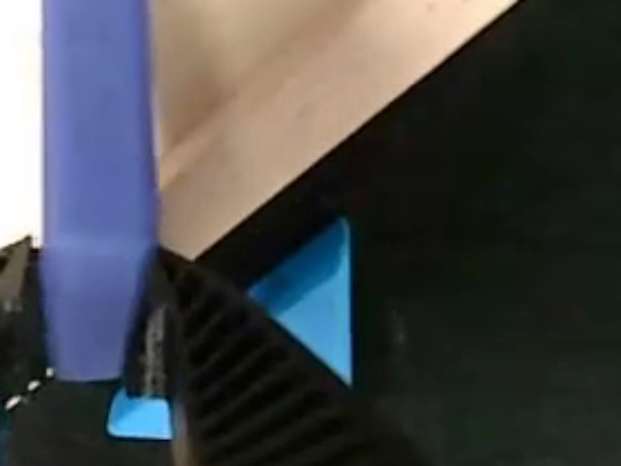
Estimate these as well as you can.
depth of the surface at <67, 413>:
15.4 cm
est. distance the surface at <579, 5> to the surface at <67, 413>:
9.4 cm
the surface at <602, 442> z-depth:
16.0 cm
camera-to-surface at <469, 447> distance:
16.0 cm
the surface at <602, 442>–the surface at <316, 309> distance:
5.5 cm
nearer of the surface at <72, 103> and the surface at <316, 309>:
The surface at <72, 103>
